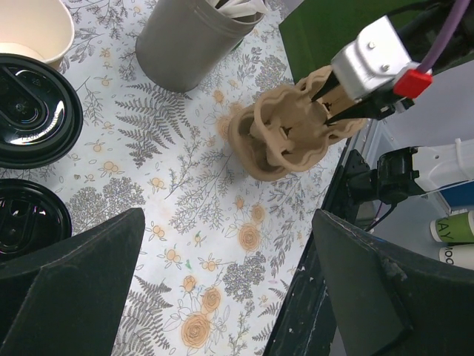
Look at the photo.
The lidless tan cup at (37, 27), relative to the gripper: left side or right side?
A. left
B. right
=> A
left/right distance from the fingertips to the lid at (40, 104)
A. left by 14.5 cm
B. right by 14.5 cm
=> A
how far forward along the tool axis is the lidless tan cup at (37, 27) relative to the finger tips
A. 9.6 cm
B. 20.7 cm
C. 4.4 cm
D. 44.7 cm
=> B
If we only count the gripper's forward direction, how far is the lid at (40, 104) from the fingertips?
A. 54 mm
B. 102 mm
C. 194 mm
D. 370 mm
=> B
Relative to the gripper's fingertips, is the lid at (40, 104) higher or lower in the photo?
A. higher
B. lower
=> A
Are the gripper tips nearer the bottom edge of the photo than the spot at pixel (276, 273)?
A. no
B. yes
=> A
